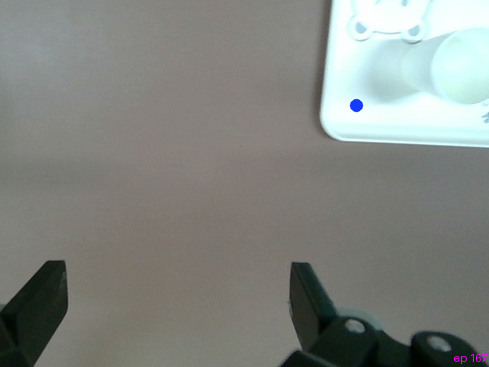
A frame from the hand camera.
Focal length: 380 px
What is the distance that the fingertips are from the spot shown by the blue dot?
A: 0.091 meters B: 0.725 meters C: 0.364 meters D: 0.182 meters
C
